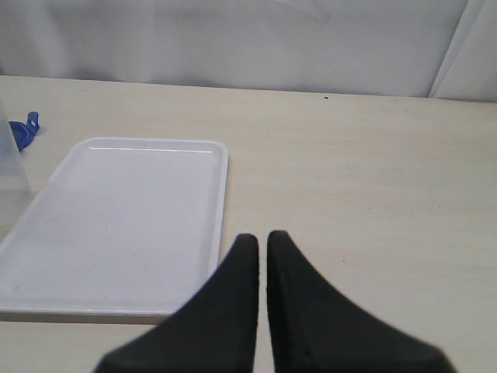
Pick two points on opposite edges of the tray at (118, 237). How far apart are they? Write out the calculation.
Physical size ~ 20.8 cm
Edges: (16, 225), (221, 228)
Apparent size = sqrt((221 - 16)**2 + (228 - 225)**2) = 205 px
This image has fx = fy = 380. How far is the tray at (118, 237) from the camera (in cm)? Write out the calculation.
Distance = focal length * physical size / apparent size = 380 * 20.8 / 205 = 38.6 cm
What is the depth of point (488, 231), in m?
0.41
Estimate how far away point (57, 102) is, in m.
0.64
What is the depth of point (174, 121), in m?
0.59
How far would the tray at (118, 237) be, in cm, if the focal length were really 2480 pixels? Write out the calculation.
Distance = focal length * physical size / apparent size = 2480 * 20.8 / 205 = 251.6 cm
